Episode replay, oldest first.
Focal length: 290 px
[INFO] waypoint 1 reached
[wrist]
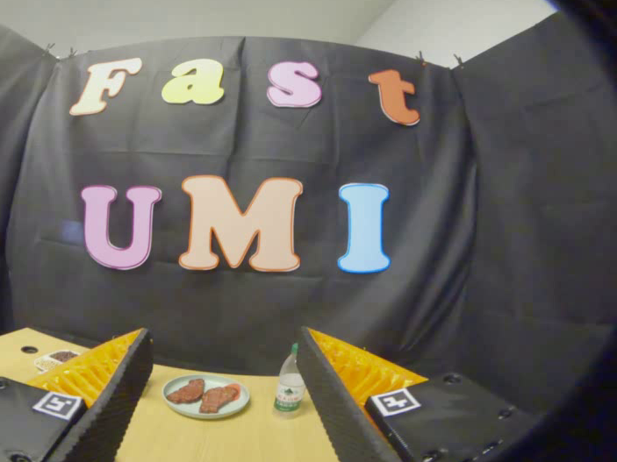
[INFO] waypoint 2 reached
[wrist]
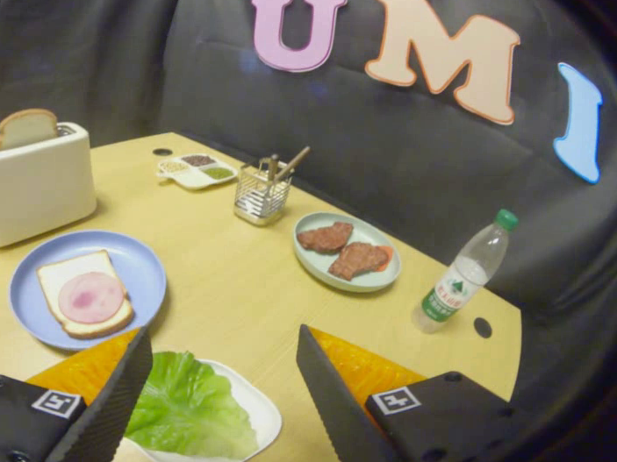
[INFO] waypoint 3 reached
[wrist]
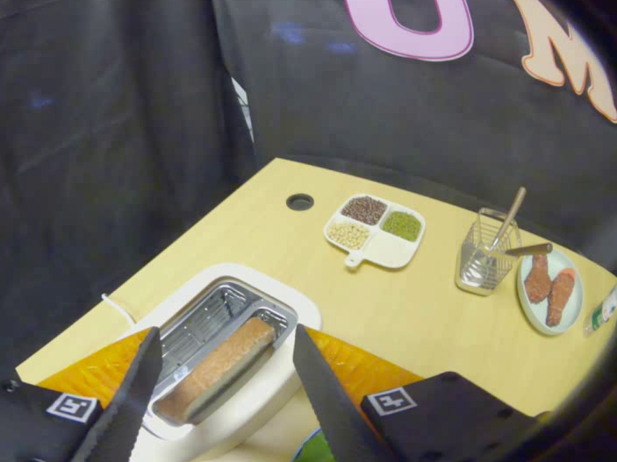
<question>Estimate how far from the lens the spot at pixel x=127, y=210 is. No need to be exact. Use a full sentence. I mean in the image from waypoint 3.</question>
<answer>The camera sees the spot at pixel x=127, y=210 at a depth of 585 mm.</answer>
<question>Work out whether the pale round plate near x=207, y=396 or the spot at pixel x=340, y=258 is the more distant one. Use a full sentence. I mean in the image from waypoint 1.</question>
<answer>Between the pale round plate near x=207, y=396 and the spot at pixel x=340, y=258, the object deeper in the scene is the spot at pixel x=340, y=258.</answer>
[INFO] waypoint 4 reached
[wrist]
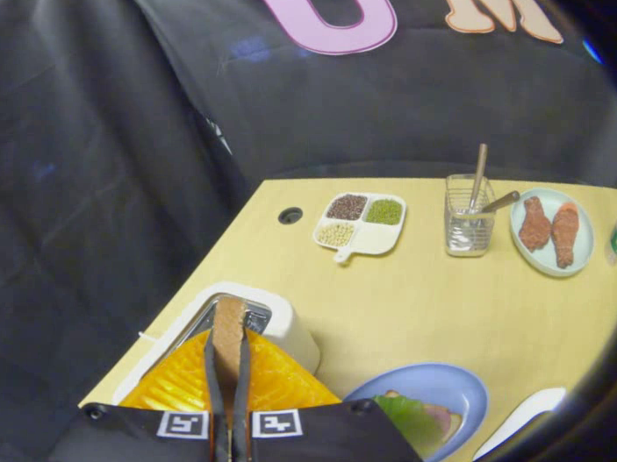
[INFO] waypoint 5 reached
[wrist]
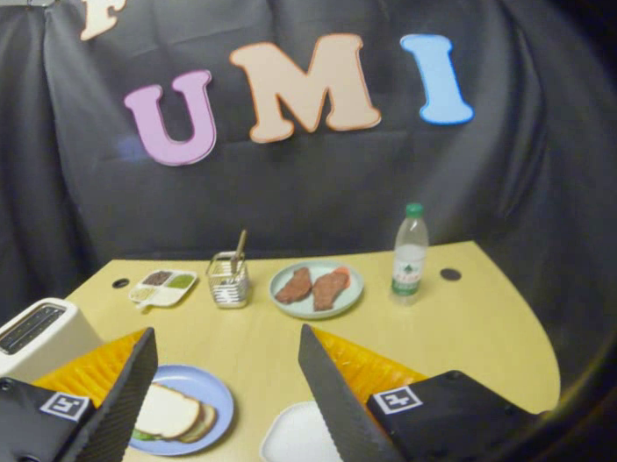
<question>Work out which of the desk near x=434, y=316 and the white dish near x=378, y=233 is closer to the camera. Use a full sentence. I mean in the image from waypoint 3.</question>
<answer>Of the white dish near x=378, y=233 and the desk near x=434, y=316, the one nearer the lens is the desk.</answer>
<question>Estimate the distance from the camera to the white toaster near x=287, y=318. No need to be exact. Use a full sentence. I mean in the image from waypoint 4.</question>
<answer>From the lens, the white toaster near x=287, y=318 is about 233 mm away.</answer>
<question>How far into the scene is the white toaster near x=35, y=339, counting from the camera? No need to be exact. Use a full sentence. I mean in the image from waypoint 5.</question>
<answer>The distance between the camera and the white toaster near x=35, y=339 comes out to 236 mm.</answer>
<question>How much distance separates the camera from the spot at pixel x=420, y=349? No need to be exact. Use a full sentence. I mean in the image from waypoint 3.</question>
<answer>Relative to the camera, the spot at pixel x=420, y=349 sits at a depth of 341 mm.</answer>
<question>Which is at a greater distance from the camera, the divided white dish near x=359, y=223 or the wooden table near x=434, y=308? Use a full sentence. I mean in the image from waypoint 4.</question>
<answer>Looking at the divided white dish near x=359, y=223 and the wooden table near x=434, y=308, the one further back is the divided white dish.</answer>
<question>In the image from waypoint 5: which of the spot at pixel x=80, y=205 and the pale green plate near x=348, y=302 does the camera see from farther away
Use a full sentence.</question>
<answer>Comparing how far the spot at pixel x=80, y=205 and the pale green plate near x=348, y=302 are from the camera, the farther is the spot at pixel x=80, y=205.</answer>
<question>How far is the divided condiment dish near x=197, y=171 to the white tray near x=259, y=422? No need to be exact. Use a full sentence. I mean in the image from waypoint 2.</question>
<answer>Between the divided condiment dish near x=197, y=171 and the white tray near x=259, y=422, the distance is 587 mm.</answer>
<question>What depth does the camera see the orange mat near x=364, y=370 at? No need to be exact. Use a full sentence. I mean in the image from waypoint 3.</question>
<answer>The estimated depth of the orange mat near x=364, y=370 from the camera is 103 mm.</answer>
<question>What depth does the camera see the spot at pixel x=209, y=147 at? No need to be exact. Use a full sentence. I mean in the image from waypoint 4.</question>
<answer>The depth of the spot at pixel x=209, y=147 is 805 mm.</answer>
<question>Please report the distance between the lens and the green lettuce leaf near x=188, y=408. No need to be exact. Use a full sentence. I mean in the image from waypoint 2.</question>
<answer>Relative to the camera, the green lettuce leaf near x=188, y=408 sits at a depth of 216 mm.</answer>
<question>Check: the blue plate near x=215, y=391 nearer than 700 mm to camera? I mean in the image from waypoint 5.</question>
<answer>Yep</answer>
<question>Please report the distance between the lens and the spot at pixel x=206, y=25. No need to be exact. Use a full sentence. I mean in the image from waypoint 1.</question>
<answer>Measured from the camera, the spot at pixel x=206, y=25 is 1562 mm away.</answer>
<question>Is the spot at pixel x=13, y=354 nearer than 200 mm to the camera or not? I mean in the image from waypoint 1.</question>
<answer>Nope</answer>
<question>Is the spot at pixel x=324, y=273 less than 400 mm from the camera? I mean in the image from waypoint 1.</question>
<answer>Nope</answer>
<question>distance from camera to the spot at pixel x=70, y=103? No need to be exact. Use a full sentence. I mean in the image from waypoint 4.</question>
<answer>The depth at the spot at pixel x=70, y=103 is 439 mm.</answer>
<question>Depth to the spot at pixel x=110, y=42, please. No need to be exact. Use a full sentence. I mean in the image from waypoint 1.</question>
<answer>From the look of it, the spot at pixel x=110, y=42 is 1381 mm from the camera.</answer>
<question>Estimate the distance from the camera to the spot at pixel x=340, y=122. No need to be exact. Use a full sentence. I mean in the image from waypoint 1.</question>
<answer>From where the picture was taken, the spot at pixel x=340, y=122 is about 885 mm away.</answer>
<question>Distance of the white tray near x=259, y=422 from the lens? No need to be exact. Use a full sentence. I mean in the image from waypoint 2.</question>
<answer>Relative to the camera, the white tray near x=259, y=422 sits at a depth of 231 mm.</answer>
